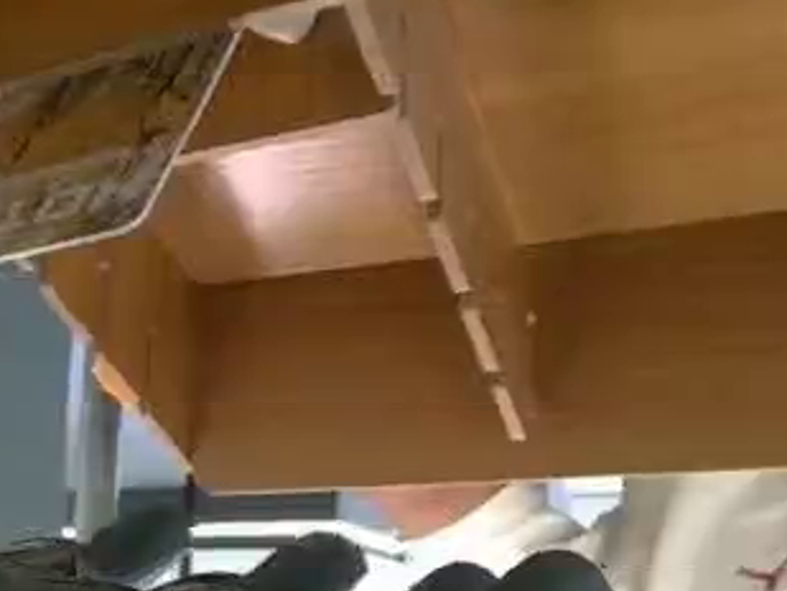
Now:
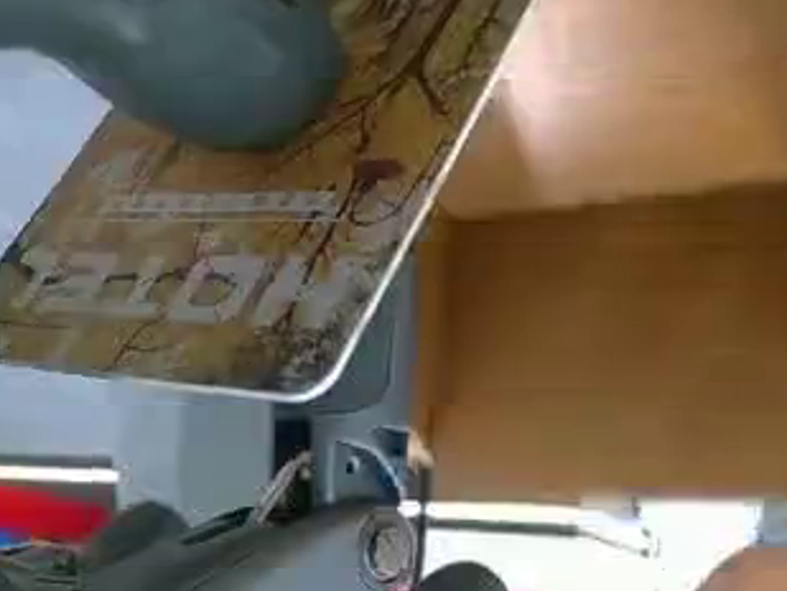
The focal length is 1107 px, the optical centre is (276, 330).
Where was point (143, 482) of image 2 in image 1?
out of view
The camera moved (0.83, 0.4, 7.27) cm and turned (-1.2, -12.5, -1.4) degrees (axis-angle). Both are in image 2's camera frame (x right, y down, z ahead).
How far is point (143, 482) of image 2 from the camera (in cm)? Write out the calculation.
In image 1: out of view, so can't triangulate
Depth by eye ≈ 120.7 cm
